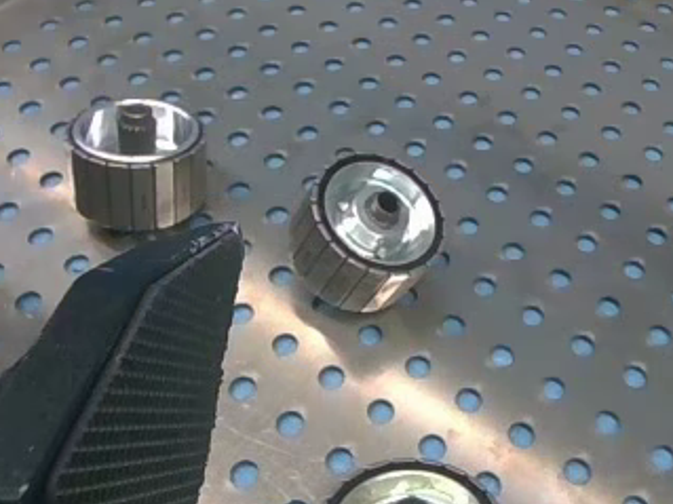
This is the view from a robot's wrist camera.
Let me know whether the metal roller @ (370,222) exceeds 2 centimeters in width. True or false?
true
